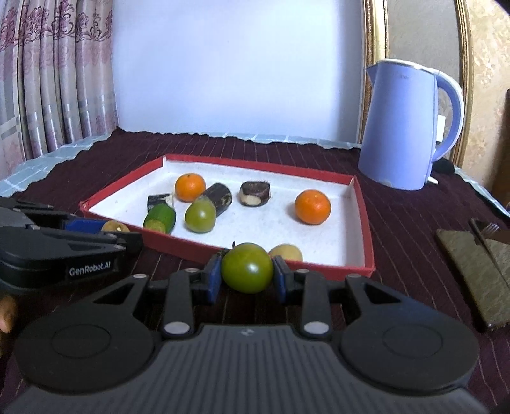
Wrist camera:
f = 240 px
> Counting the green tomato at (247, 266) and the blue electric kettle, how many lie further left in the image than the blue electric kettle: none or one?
one
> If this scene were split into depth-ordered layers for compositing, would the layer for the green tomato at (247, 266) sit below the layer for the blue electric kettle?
no
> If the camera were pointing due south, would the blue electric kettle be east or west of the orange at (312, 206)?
west
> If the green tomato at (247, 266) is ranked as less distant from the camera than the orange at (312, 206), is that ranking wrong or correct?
correct
